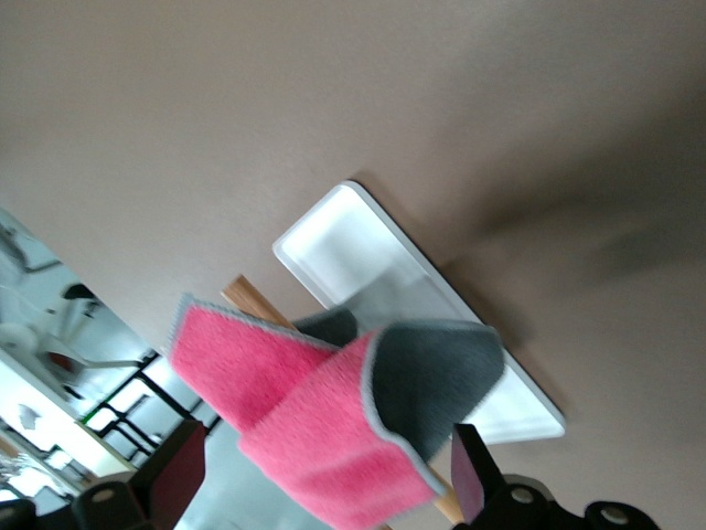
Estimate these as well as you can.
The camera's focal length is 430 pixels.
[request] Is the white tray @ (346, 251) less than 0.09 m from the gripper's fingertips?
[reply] No.
